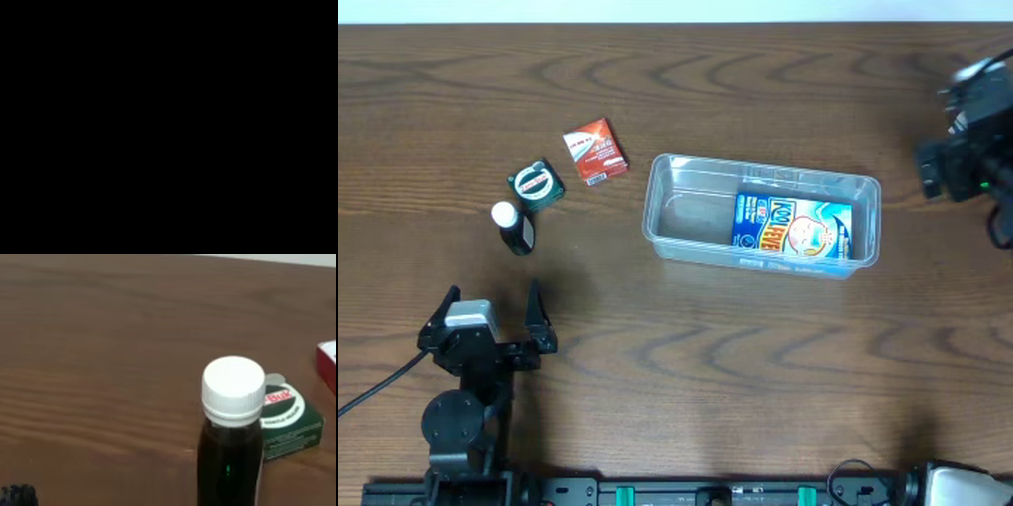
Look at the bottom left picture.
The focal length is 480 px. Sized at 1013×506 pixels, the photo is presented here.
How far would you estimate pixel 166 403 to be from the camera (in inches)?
14.99

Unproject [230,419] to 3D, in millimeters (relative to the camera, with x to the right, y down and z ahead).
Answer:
(28, 18, 215)

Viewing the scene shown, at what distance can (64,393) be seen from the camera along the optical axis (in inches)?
15.64

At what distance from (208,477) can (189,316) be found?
0.907ft

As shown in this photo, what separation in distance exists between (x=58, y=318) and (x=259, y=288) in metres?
0.218

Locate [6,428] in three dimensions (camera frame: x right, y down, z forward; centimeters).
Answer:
(-11.1, 3.3, 36.8)

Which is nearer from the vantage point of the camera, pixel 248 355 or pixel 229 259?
pixel 248 355

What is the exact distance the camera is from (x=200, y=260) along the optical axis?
0.596 metres

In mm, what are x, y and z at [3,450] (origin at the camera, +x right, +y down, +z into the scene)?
(-107, 46, 350)

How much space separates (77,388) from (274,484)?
0.177m

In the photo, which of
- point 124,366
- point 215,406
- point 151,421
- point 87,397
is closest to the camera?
point 215,406

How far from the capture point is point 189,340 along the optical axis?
0.452 m

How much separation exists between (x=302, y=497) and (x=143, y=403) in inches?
5.64

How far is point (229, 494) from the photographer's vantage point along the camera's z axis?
0.774 ft

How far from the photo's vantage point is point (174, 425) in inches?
14.17

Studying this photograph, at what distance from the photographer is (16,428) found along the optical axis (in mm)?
367

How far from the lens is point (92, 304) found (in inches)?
20.20

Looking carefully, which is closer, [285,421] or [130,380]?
[285,421]

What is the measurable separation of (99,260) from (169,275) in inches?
3.84

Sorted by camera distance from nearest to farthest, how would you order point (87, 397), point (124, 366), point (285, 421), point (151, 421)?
point (285, 421) < point (151, 421) < point (87, 397) < point (124, 366)

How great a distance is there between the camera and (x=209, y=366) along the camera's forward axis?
0.222 metres

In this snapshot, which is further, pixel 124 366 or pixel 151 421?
pixel 124 366

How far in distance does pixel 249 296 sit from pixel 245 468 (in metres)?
0.326
